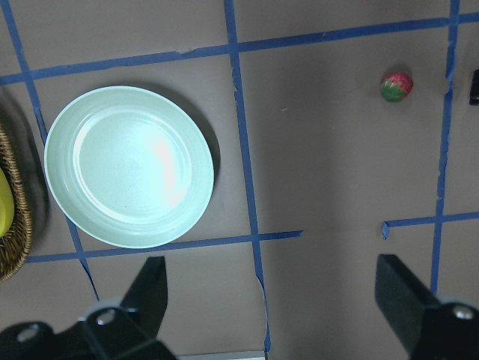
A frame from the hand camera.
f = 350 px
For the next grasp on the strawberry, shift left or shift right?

right

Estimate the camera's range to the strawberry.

37.0 centimeters

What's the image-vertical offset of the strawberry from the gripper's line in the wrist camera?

9.1 centimeters up

